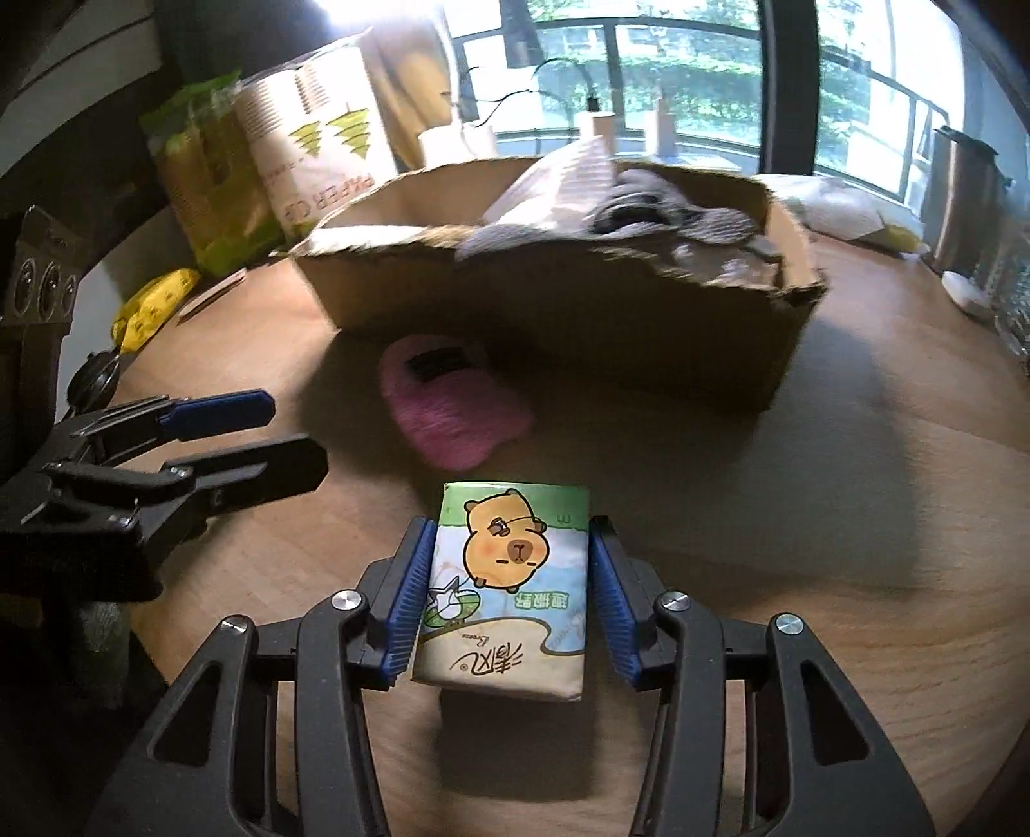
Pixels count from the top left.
A gripper closing on the pink slipper at column 451, row 413 needs an opening of about 1.7 inches.
Comparing the tissue pack at column 506, row 580 and the pink slipper at column 451, row 413, the more distant object is the pink slipper.
Between the tissue pack at column 506, row 580 and the pink slipper at column 451, row 413, the distance is 2.5 inches.
